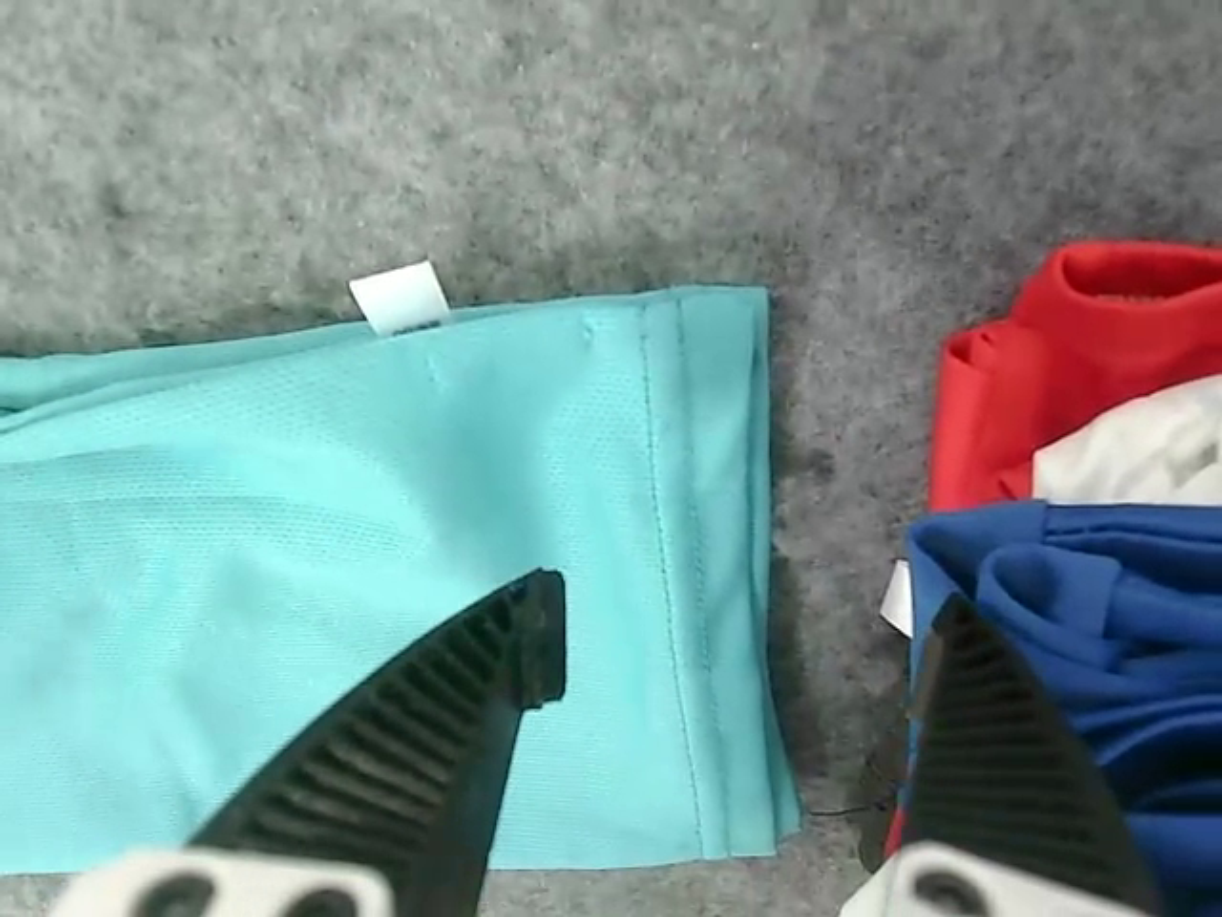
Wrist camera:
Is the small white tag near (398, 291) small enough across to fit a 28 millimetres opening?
Yes
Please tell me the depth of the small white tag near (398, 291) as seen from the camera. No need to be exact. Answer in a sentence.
From the viewpoint of this photo, the small white tag near (398, 291) is 16 centimetres away.
